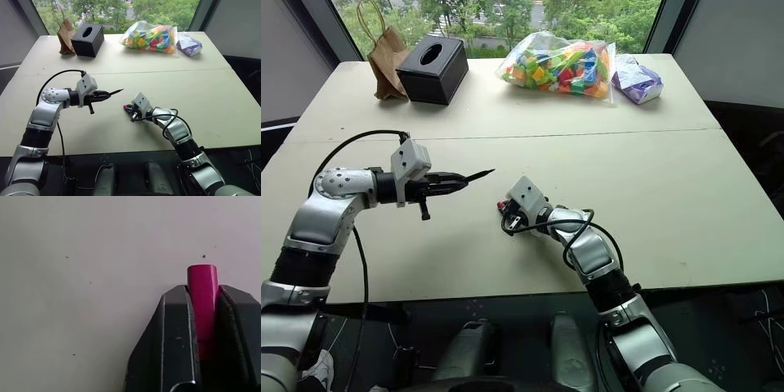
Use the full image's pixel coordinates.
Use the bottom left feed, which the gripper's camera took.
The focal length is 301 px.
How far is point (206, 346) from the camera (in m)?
0.084
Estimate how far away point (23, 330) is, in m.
0.110
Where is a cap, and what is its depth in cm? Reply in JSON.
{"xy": [204, 285], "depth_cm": 9.1}
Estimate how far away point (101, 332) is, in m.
0.106
